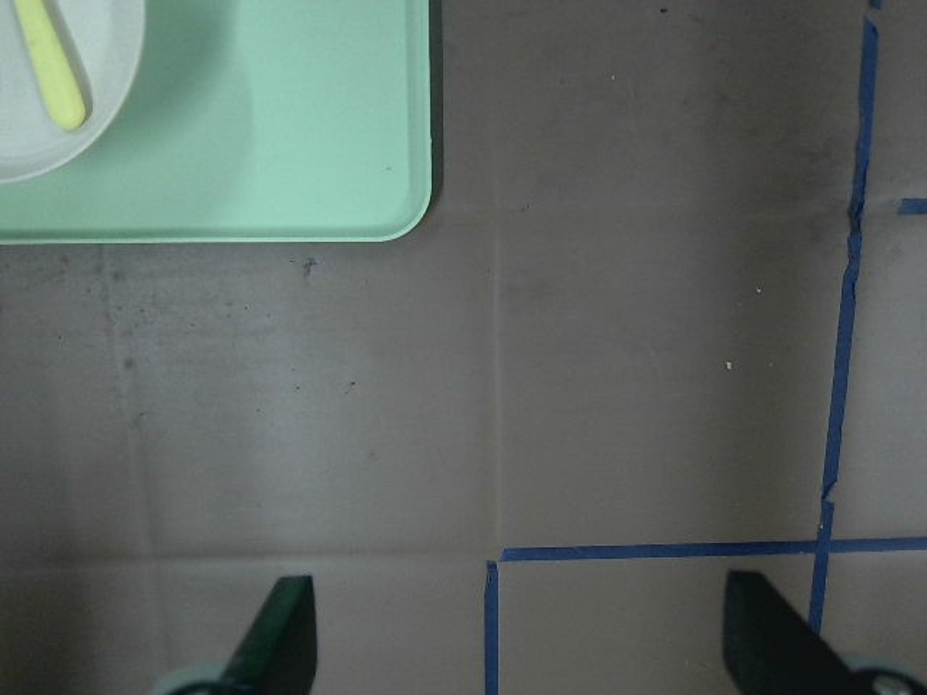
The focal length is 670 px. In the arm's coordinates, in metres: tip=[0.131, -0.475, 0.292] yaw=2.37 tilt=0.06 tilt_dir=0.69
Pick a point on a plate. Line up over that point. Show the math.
Plate: at (102, 32)
Spot straight below the gripper: (488, 368)
Gap right in the image ≈ -0.231 m
Gap up in the image ≈ 0.215 m
Image right, in the arm's axes = (cos(yaw), sin(yaw)) = (cos(2.37), sin(2.37)) = (-0.717, 0.697)
Image up, in the arm's axes = (-sin(yaw), cos(yaw)) = (-0.697, -0.717)
Move = gap right · image right + gap up · image up = -0.231 · (-0.717, 0.697) + 0.215 · (-0.697, -0.717) = (0.016, -0.315) m
Target = tip + move = (0.131, -0.475) + (0.016, -0.315) = (0.147, -0.790) m
Length of the move = √(0.016² + (-0.315)²) = 0.315 m
Lined up to begin with (within 0.02 m)? 0.315 ≥ 0.02, so no
